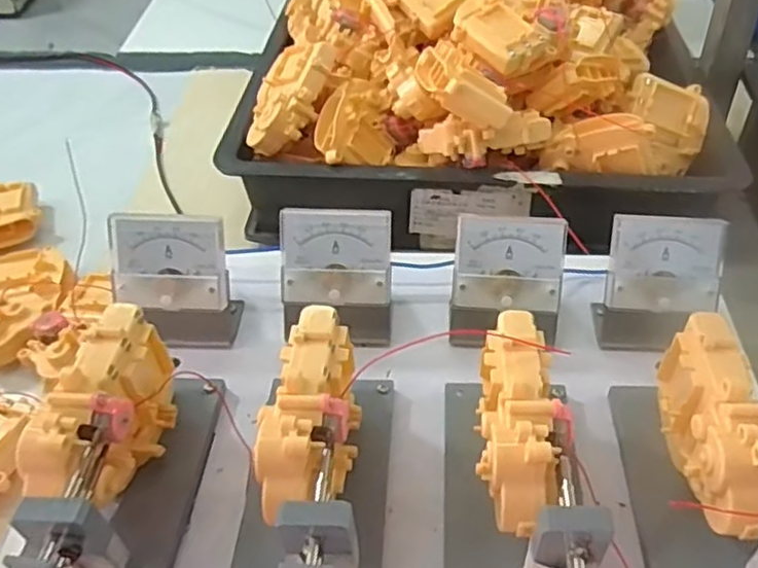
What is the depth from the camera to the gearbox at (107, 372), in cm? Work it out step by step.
Edges: (141, 309), (22, 495)
Actual size across the view ~ 10.4 cm
Apparent size = sqrt((141 - 22)**2 + (495 - 309)**2) = 221 px
Focal length ~ 660 px
Distance from the camera = focal length * actual size / apparent size = 660 * 10.4 / 221 = 31.1 cm
